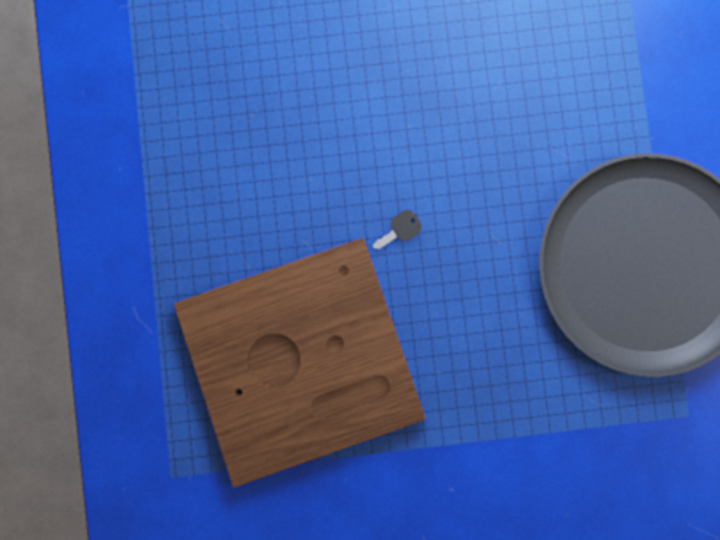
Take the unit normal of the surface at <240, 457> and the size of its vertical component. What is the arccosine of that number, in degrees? 0
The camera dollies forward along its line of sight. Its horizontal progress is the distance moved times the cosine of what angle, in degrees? 87
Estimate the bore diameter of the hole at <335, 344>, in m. 0.014
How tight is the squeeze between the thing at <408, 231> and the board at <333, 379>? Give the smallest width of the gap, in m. 0.005
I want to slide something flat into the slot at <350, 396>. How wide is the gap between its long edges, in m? 0.020
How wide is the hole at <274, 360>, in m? 0.044
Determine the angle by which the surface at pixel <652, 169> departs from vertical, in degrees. 58
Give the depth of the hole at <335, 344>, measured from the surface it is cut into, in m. 0.004
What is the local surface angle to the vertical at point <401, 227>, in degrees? 89
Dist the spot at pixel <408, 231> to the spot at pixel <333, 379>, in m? 0.138
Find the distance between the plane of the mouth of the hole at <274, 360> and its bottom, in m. 0.005
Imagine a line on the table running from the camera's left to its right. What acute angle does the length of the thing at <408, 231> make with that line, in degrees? 34
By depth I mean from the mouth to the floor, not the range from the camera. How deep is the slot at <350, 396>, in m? 0.004
